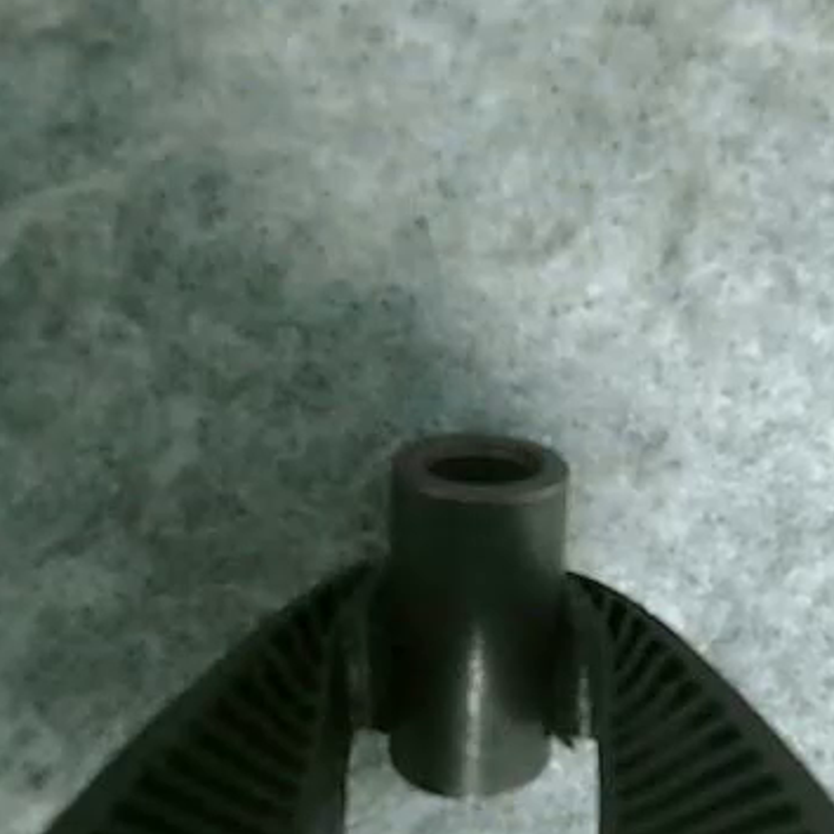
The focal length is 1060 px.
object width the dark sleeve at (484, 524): 2 cm
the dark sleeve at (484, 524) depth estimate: 10 cm
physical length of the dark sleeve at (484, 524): 4 cm
